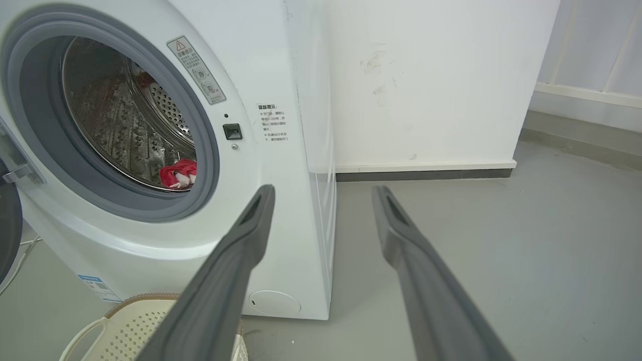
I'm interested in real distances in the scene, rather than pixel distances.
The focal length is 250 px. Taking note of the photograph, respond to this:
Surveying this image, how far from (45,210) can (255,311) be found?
1.511ft

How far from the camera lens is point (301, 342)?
1.771 ft

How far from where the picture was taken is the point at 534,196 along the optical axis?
2.753ft

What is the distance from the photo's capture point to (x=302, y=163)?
1.066 ft

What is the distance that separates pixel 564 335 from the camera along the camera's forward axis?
480mm

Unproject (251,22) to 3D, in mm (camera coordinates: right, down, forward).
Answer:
(-67, -152, 241)

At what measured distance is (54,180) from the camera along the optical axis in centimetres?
42.4

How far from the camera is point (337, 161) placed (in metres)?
1.003

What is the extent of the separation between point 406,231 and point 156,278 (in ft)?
2.007

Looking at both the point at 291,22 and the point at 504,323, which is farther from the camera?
the point at 504,323

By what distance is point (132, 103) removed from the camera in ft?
2.263

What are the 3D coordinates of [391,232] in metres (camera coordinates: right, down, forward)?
(0.026, 0.020, 0.087)

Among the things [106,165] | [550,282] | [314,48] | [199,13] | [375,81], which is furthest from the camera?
[375,81]

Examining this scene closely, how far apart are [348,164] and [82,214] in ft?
2.634

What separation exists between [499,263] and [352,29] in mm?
787

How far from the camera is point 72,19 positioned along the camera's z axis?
0.273 meters

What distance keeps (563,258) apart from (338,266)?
0.601m

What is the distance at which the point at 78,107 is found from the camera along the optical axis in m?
0.474

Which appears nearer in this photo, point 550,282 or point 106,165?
point 106,165

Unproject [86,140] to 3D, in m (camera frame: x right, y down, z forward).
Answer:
(-0.459, -0.071, 0.473)

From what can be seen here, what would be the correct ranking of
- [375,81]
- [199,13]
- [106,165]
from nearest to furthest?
1. [199,13]
2. [106,165]
3. [375,81]

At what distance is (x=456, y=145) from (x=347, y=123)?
410mm

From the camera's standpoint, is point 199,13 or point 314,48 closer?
point 199,13
